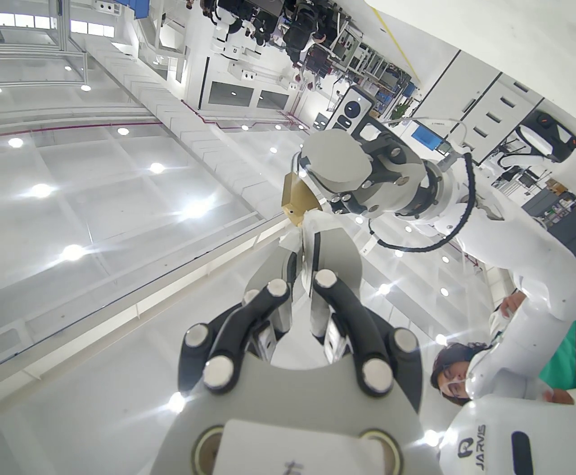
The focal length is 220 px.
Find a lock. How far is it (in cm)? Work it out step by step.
Position in the image: (299, 201)
Endpoints: (282, 209), (308, 188)
Size in pixels = sqrt((308 - 282)**2 + (209 - 188)**2) = 33 px
Actual size ~ 2.6 cm
Distance from the camera = focal length * actual size / size in pixels = 220 * 2.6 / 33 = 17.3 cm
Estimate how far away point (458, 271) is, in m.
5.550
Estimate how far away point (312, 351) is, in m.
3.086
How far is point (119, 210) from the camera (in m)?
3.466
